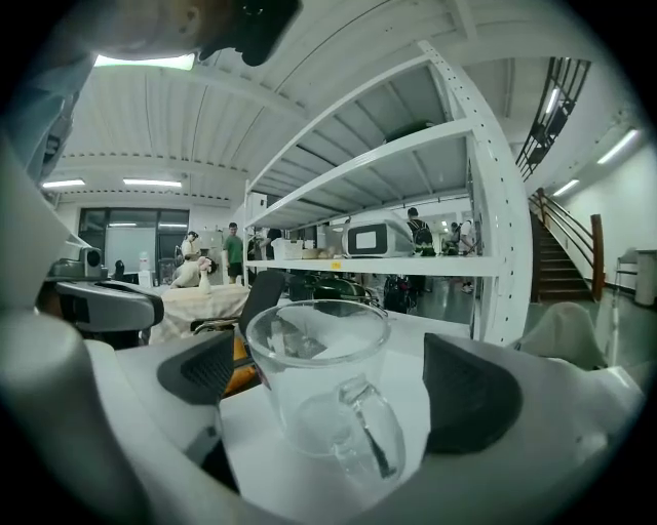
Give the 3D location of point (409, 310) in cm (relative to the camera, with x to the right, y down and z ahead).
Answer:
(82.2, 50.7, 140.4)

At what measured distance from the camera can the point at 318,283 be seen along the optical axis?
1.11 meters

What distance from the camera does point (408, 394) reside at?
1.098ft

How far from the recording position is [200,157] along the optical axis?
1940 millimetres

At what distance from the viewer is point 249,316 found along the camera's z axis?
77.6 cm

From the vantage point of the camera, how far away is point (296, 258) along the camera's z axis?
1645mm

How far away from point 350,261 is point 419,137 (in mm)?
500

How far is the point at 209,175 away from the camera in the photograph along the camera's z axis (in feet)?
7.50

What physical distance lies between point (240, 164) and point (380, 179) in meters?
2.92

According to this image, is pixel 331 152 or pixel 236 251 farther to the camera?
pixel 236 251

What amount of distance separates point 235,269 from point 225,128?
241.1cm

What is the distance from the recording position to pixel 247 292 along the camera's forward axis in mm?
1268

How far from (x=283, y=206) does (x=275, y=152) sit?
1972mm

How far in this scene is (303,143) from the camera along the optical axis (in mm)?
915

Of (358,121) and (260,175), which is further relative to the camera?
(260,175)

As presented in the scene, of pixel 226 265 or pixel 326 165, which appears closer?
pixel 326 165

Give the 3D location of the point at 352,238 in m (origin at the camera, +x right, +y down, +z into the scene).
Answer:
(0.134, -0.111, 0.797)

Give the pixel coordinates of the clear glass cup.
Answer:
(323, 380)

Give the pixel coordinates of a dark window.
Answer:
(377, 238)
